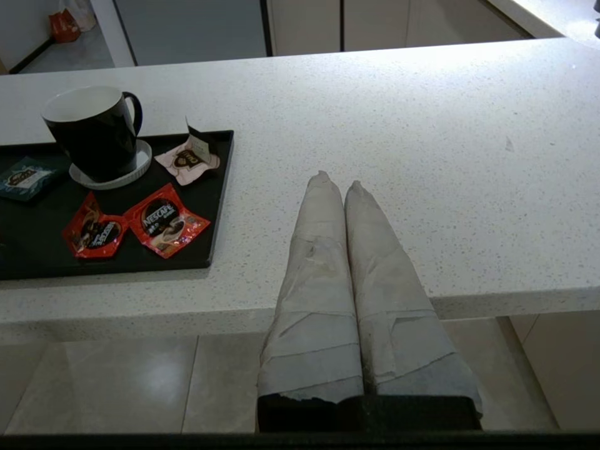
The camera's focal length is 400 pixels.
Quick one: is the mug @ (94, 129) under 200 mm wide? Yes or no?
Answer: Yes.
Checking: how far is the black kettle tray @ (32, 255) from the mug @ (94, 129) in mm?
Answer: 146 mm.
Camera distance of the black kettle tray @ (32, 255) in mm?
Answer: 401 mm.
